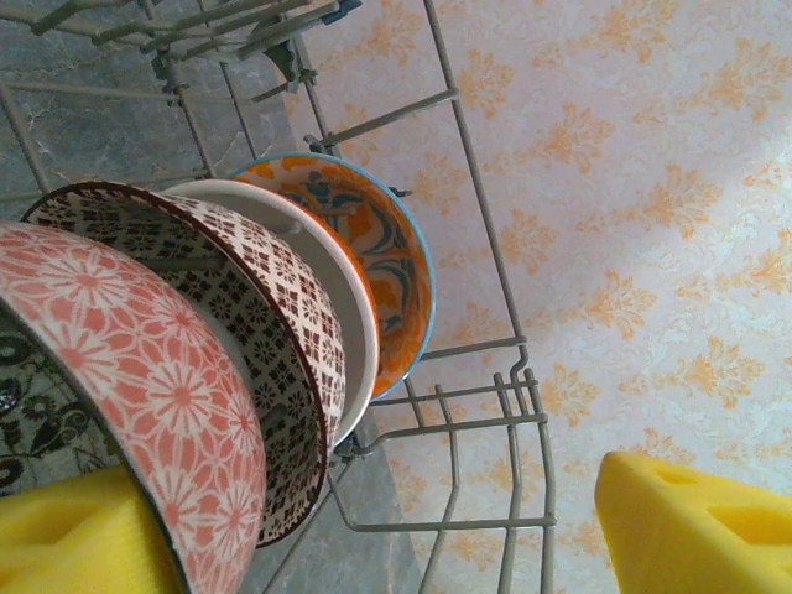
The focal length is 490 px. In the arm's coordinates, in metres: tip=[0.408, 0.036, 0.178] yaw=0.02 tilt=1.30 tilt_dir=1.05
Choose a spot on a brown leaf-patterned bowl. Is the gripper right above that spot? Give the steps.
Brown leaf-patterned bowl: at (251, 271)
Going straight down, the gripper lands: left of the picture
Gap right in the picture: about -0.014 m (as if seen from straight overhead; perspective puts the point's pixel right of the landing spot)
Gap up in the picture: about 0.050 m
Picture right, in the arm's axes = (cos(yaw), sin(yaw)) = (cos(0.02), sin(0.02)) = (1.000, 0.020)
Picture up, in the arm's axes = (-sin(yaw), cos(yaw)) = (-0.020, 1.000)
Move = gap right * picture right + gap up * picture up = -0.014 * (1.000, 0.020) + 0.050 * (-0.020, 1.000) = (-0.015, 0.050) m
New position = tip + move = (0.408, 0.036) + (-0.015, 0.050) = (0.393, 0.086) m
Length of the move = sqrt((-0.015)^2 + 0.050^2) = 0.052 m
Lined up (within 0.02 m)? 0.052 >= 0.02, so no
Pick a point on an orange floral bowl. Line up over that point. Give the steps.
Orange floral bowl: at (361, 209)
Going straight down, the gripper lands: left of the picture
Gap right in the picture: about 0.051 m
Gap up in the picture: about 0.122 m
Picture right, in the arm's axes = (cos(yaw), sin(yaw)) = (cos(0.02), sin(0.02)) = (1.000, 0.020)
Picture up, in the arm's axes = (-sin(yaw), cos(yaw)) = (-0.020, 1.000)
Move = gap right * picture right + gap up * picture up = 0.051 * (1.000, 0.020) + 0.122 * (-0.020, 1.000) = (0.049, 0.123) m
New position = tip + move = (0.408, 0.036) + (0.049, 0.123) = (0.457, 0.159) m
Length of the move = sqrt(0.049^2 + 0.123^2) = 0.132 m
Lined up before the move (within 0.02 m)? 0.132 >= 0.02, so no
